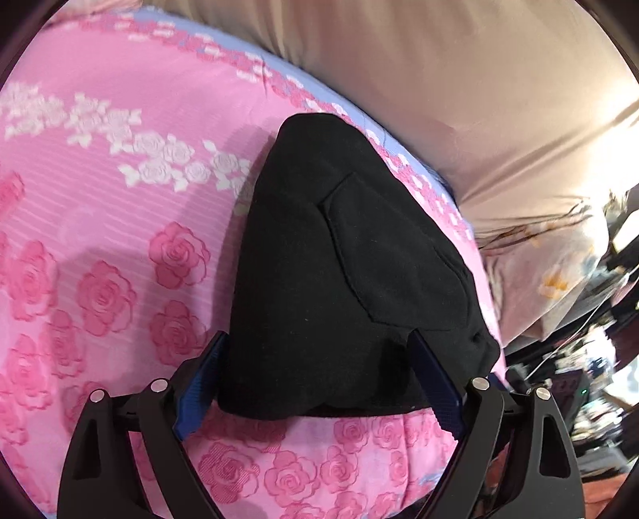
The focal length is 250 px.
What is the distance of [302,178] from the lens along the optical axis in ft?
0.485

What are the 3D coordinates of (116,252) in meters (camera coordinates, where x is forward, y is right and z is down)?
(0.095, -0.105, -0.007)

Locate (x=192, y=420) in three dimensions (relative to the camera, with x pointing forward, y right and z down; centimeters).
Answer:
(6.5, -4.5, 5.4)

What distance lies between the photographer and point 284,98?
0.944ft

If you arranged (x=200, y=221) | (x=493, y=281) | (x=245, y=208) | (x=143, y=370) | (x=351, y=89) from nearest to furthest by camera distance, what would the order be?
(x=143, y=370)
(x=200, y=221)
(x=245, y=208)
(x=351, y=89)
(x=493, y=281)

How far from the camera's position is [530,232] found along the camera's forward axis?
1.990 feet

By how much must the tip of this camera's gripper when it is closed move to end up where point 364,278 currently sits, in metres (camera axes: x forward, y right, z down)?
(0.009, 0.025, -0.028)

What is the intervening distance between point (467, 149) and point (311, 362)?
2.080 feet

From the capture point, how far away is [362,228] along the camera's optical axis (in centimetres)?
15.4

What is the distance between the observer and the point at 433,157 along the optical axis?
57.0cm

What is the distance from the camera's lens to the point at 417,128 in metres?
0.474

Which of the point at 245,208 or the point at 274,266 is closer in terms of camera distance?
the point at 274,266

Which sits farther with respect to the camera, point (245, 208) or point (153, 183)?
point (245, 208)

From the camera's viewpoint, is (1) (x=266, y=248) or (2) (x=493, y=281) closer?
(1) (x=266, y=248)

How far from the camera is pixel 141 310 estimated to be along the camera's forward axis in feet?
0.310

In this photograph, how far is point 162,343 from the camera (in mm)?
96

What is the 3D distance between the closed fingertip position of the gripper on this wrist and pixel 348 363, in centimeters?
2.6

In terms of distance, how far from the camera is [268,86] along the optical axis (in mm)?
279

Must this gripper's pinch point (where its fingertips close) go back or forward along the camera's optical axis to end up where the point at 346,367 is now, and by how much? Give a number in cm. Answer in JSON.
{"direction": "back", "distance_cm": 1.9}

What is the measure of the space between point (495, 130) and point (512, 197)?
10.14 inches

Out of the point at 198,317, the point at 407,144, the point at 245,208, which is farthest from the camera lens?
the point at 407,144

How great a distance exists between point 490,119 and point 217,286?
0.602 metres

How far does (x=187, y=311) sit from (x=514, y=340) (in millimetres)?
1047

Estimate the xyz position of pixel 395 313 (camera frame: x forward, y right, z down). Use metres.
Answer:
(0.142, 0.044, 0.028)

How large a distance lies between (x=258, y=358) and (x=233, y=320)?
0.024 metres

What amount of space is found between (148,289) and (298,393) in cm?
8.7

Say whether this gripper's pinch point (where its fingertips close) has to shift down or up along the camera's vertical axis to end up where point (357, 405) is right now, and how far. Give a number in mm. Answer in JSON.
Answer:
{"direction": "down", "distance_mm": 35}
